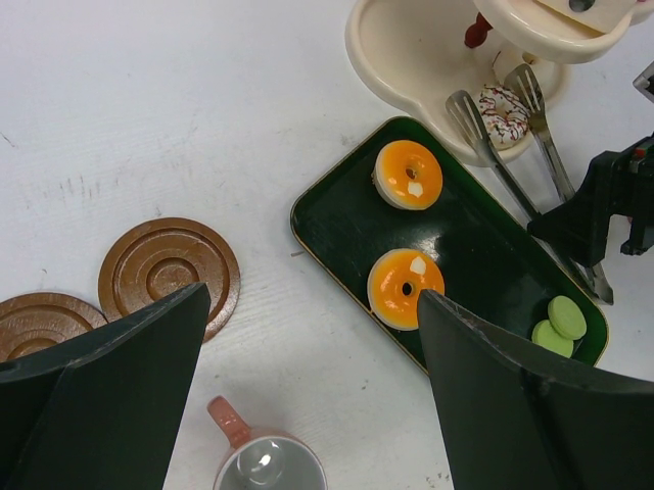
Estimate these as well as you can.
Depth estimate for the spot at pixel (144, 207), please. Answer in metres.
0.34m.
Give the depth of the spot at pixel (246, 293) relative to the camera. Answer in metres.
0.34m.
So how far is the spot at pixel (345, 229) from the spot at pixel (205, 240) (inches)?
5in.
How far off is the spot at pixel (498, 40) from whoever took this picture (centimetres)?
46cm.
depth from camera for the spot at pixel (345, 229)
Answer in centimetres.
38cm.
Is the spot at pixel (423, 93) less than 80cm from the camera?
Yes.
